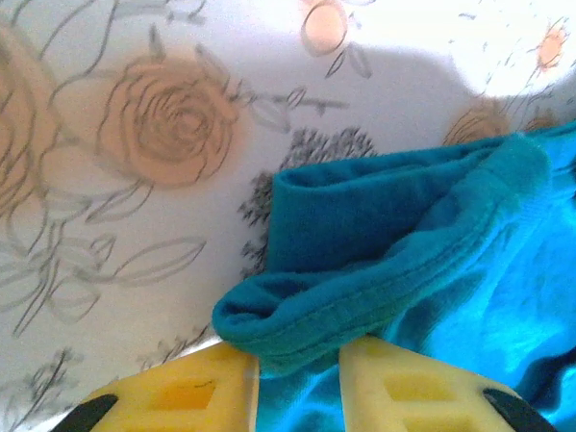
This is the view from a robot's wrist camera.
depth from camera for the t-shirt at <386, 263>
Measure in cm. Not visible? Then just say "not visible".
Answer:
8.4 cm
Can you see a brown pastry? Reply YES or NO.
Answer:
NO
